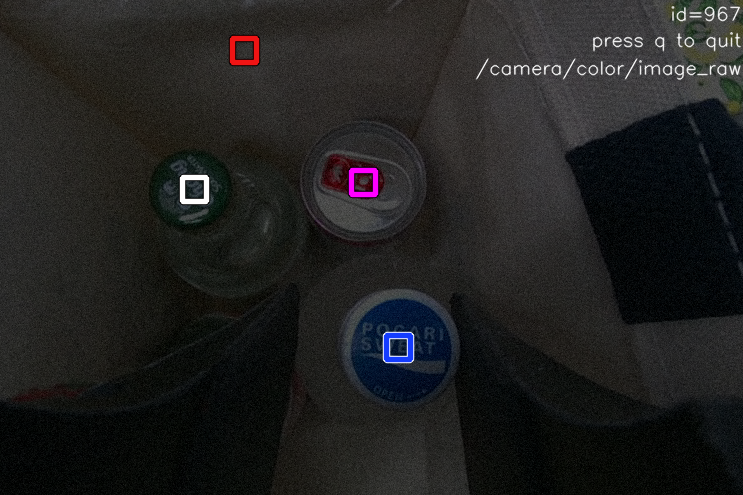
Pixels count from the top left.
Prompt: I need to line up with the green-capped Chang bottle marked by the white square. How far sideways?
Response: 59 mm to the left, approximately.

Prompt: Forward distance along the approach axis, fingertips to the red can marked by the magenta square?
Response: 66 mm from the fingertips.

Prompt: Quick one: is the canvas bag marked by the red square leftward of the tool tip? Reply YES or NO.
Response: YES

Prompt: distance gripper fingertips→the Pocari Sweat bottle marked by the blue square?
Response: 32 mm.

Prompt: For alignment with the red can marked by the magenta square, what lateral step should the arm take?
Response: 7 mm to the left, more or less.

